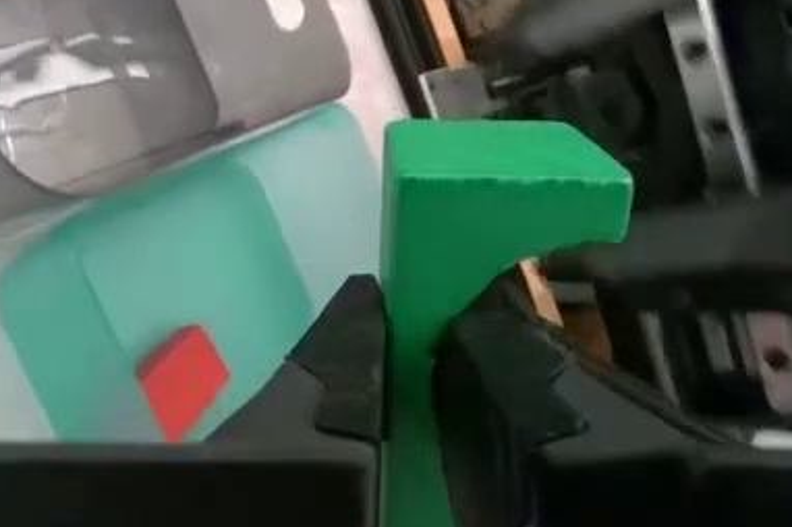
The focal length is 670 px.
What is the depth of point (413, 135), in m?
0.100
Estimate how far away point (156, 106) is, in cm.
32.4
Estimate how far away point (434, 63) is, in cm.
58.4
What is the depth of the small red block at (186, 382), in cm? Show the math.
Physical size ≈ 3.5 cm
Edge pixels: (165, 340), (203, 416)
Size in the image = √((203 - 165)² + (416 - 340)²) = 85 px
Depth = focal length × physical size / size in the image = 670 × 3.5 / 85 = 27.6 cm
